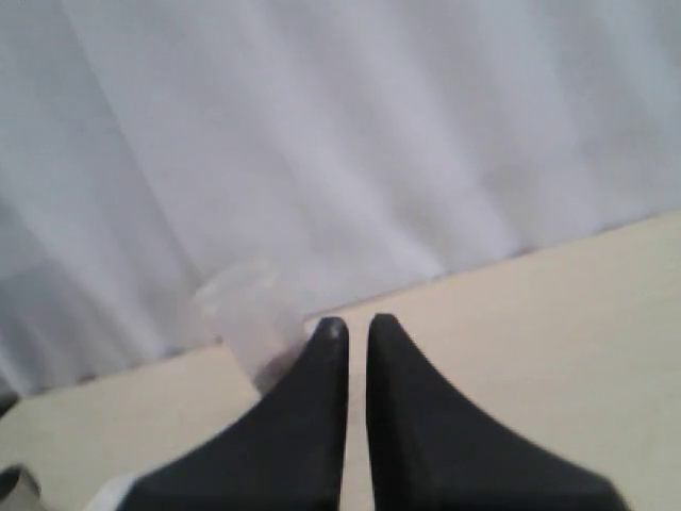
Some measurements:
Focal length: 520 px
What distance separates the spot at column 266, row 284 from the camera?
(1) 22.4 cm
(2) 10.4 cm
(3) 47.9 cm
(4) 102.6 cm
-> (3)
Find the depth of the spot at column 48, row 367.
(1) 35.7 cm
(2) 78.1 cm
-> (2)
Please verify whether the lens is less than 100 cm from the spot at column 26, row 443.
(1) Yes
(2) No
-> (1)
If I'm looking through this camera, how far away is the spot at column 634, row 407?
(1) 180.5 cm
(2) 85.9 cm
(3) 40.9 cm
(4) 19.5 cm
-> (3)
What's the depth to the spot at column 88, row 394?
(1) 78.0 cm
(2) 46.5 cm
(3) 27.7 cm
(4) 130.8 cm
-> (1)
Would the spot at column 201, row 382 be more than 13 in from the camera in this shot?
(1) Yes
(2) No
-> (1)
